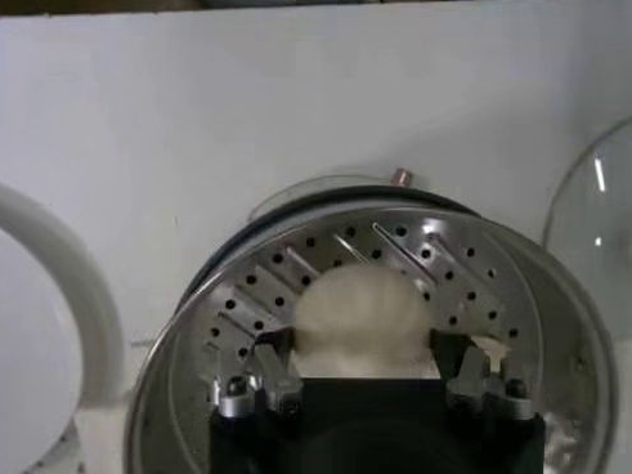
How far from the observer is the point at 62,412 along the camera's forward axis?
0.44 m

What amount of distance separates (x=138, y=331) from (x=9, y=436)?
176 mm

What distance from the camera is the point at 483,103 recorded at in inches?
16.13

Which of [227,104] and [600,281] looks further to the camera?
[600,281]

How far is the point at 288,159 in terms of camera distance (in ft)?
1.35

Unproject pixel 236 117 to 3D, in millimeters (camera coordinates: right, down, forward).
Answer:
(-74, -111, 399)

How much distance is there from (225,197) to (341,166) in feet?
0.38

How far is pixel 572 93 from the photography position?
41.3 centimetres

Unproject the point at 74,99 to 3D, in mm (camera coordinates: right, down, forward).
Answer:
(-214, -121, 386)

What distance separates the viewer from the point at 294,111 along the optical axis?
0.40 meters

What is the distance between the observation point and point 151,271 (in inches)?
16.79

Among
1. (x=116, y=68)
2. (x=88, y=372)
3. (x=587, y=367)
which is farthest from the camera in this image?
(x=88, y=372)

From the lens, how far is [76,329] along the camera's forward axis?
1.360 feet

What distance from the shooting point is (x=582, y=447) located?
0.26 metres

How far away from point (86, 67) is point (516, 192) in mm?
427

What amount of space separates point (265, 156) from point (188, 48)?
0.12 metres

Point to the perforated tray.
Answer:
(440,264)

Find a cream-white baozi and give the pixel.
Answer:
(361,317)
